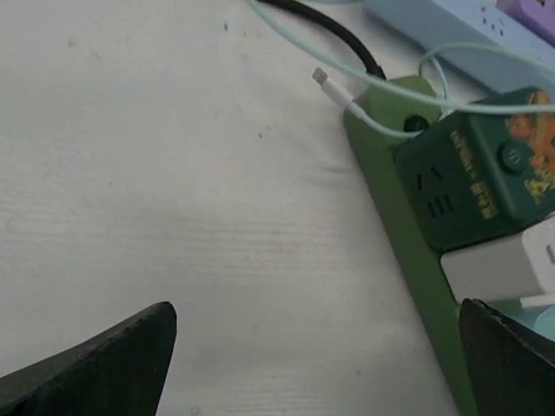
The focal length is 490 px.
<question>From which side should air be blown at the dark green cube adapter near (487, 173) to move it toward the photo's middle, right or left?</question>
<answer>Right.</answer>
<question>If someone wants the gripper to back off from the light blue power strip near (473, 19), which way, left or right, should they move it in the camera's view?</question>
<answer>Left.</answer>
